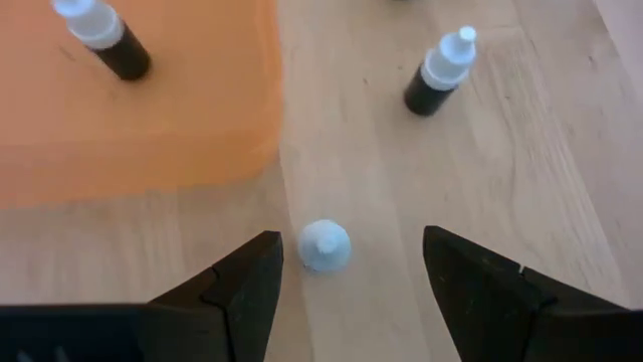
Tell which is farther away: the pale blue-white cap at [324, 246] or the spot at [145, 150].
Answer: spot at [145, 150]
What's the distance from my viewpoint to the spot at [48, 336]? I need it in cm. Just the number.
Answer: 3.5
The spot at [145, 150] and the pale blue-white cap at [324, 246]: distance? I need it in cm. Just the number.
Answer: 9.3
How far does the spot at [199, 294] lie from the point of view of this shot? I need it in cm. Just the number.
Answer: 6.1
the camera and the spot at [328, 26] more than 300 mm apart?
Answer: No.
